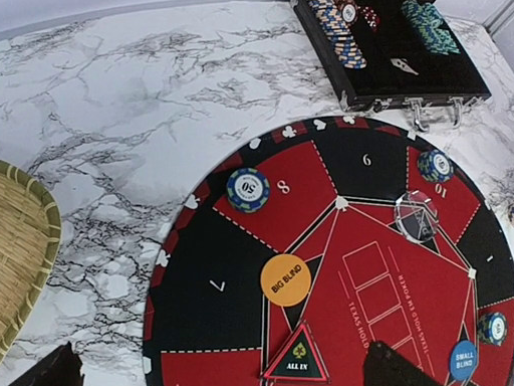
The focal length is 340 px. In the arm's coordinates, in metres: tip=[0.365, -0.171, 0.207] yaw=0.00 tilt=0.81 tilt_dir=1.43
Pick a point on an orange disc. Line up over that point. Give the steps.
Orange disc: at (286, 279)
Spot straight below the gripper: (190, 334)
Offset right in the image ~ 0.088 m
Offset up in the image ~ 0.047 m
Image right, in the arm's axes = (cos(yaw), sin(yaw)) = (cos(0.00), sin(0.00)) = (1.000, 0.000)
Image up, in the arm's axes = (-sin(yaw), cos(yaw)) = (0.000, 1.000)
Move = offset right * image right + offset up * image up = 0.088 * (1.000, 0.000) + 0.047 * (0.000, 1.000) = (0.088, 0.047) m
Target = tip + move = (0.365, -0.171) + (0.088, 0.047) = (0.453, -0.124) m
Distance to move = sqrt(0.088**2 + 0.047**2) = 0.100 m
Lined up before moving (within 0.02 m)? 0.100 >= 0.02, so no
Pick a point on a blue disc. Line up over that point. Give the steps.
Blue disc: at (463, 365)
Spot straight below the gripper: (190, 334)
Offset right in the image ~ 0.306 m
Offset up in the image ~ -0.071 m
Image right, in the arm's axes = (cos(yaw), sin(yaw)) = (cos(0.00), sin(0.00)) = (1.000, 0.000)
Image up, in the arm's axes = (-sin(yaw), cos(yaw)) = (0.000, 1.000)
Move = offset right * image right + offset up * image up = 0.306 * (1.000, 0.000) + (-0.071) * (0.000, 1.000) = (0.306, -0.071) m
Target = tip + move = (0.365, -0.171) + (0.306, -0.071) = (0.671, -0.242) m
Distance to move = sqrt(0.306**2 + (-0.071)**2) = 0.314 m
Lined up before moving (within 0.02 m)? 0.314 >= 0.02, so no
